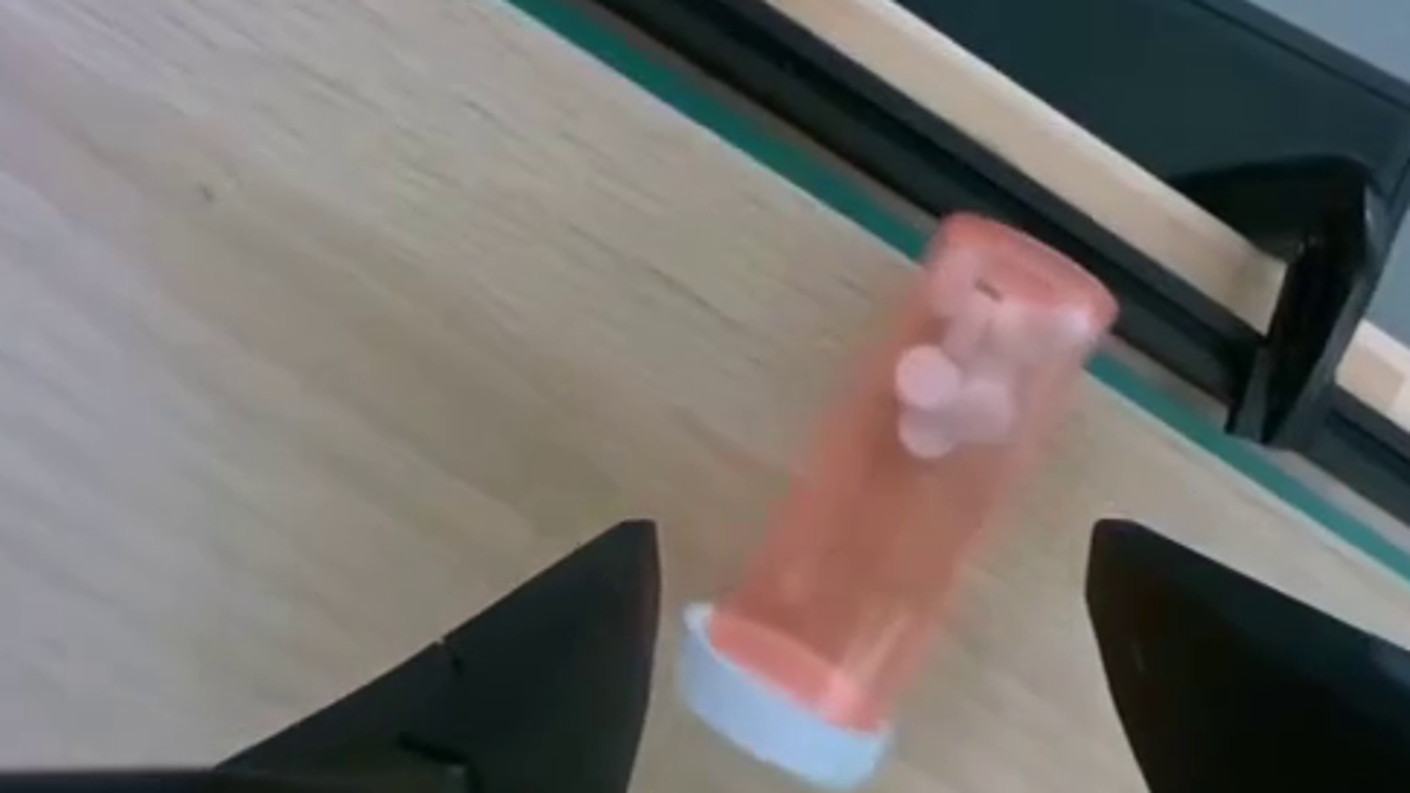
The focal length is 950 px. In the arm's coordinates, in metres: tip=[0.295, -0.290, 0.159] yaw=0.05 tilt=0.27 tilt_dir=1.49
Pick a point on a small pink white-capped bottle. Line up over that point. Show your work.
Small pink white-capped bottle: pixel (808, 645)
Going straight down, the gripper lands at: (894, 569)
Offset right in the picture ≈ -0.010 m
Offset up in the picture ≈ -0.007 m
Picture right, in the arm's axes = (cos(yaw), sin(yaw)) = (cos(0.05), sin(0.05)) = (0.999, 0.050)
Picture up, in the arm's axes = (-sin(yaw), cos(yaw)) = (-0.050, 0.999)
Move = offset right · picture right + offset up · picture up = -0.010 · (0.999, 0.050) + (-0.007) · (-0.050, 0.999) = (-0.010, -0.007) m
Target = tip + move = (0.295, -0.290) + (-0.010, -0.007) = (0.285, -0.297) m
Length of the move = √((-0.010)² + (-0.007)²) = 0.012 m
Lined up already (within 0.02 m)? 0.012 < 0.02, so yes
